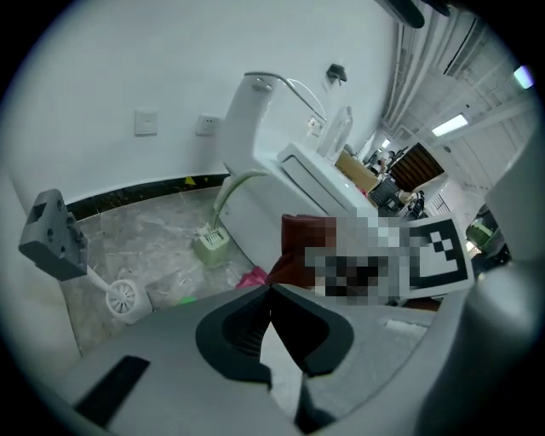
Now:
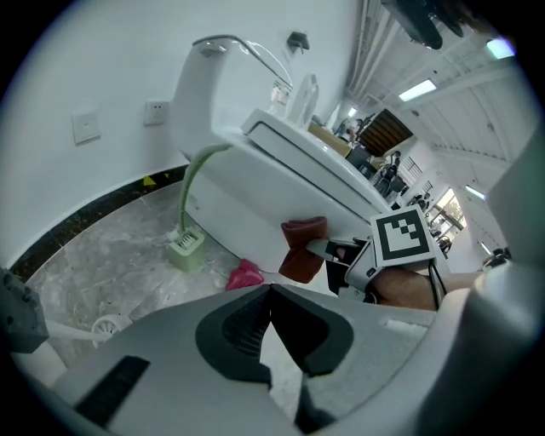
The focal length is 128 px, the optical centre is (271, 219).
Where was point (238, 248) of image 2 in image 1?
[255, 255]
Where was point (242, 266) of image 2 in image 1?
[254, 272]
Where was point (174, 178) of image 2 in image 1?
[212, 183]
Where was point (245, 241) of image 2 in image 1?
[262, 250]
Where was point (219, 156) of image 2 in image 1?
[256, 179]
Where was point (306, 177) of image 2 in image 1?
[321, 206]
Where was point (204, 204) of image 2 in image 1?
[234, 212]
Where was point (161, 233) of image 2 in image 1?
[192, 227]
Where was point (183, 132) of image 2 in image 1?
[230, 150]
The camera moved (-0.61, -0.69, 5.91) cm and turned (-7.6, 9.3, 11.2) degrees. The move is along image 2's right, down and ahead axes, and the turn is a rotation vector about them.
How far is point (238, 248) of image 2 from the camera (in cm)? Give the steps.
Match in image 1: (255, 255)
Lens distortion: small
With the camera's turn undone = (255, 255) rotated by (7.6, -9.3, -11.2) degrees = (240, 243)
Shift in y = 243 − 248 = -5 px, too small to triangulate
Depth by eye ≈ 46.2 cm
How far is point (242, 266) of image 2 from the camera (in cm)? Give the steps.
Match in image 1: (254, 272)
Lens distortion: small
With the camera's turn undone = (254, 272) rotated by (7.6, -9.3, -11.2) degrees = (243, 258)
Shift in y = 258 − 266 = -8 px, too small to triangulate
Depth by eye ≈ 44.7 cm
